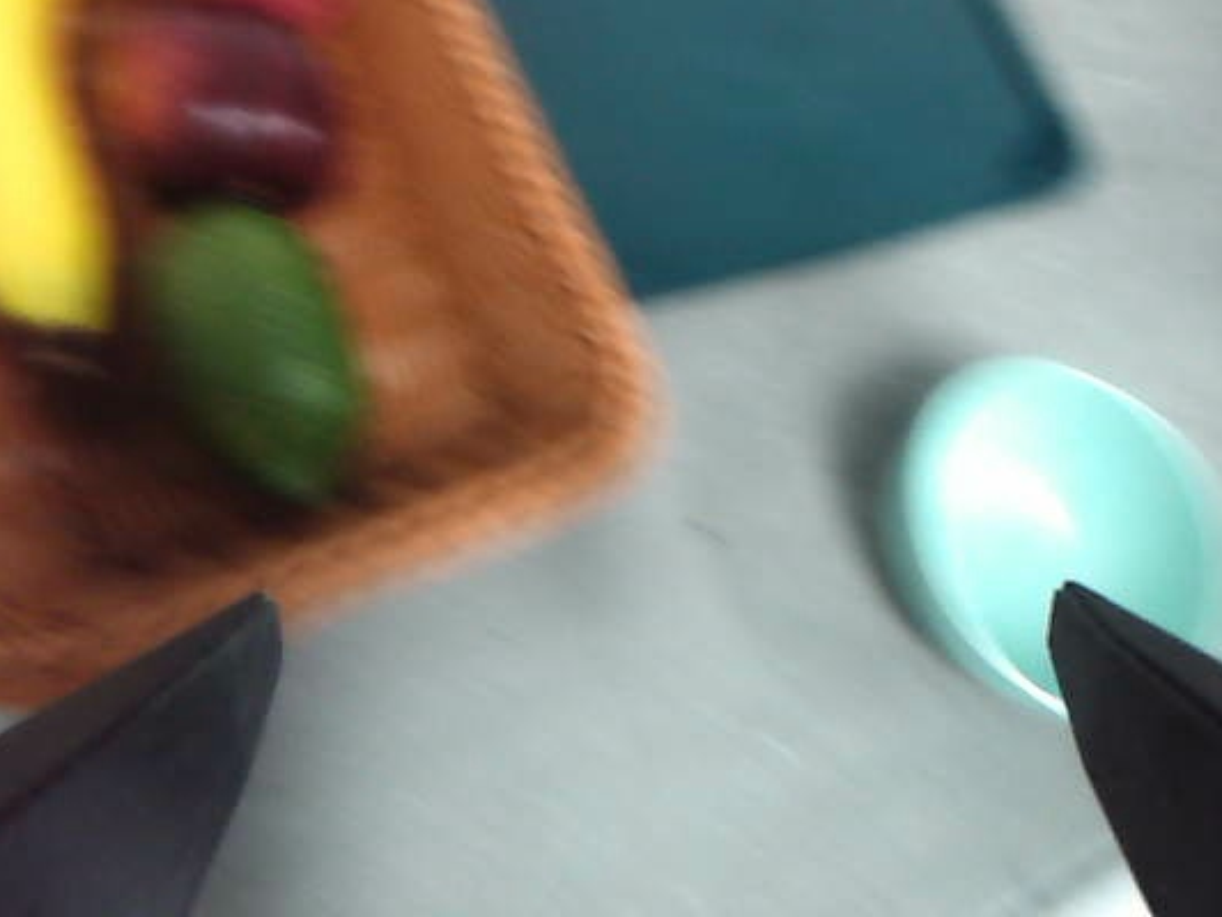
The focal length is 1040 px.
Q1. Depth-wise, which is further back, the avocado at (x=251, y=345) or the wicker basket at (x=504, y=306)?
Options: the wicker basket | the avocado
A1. the wicker basket

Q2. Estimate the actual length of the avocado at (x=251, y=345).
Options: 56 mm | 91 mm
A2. 91 mm

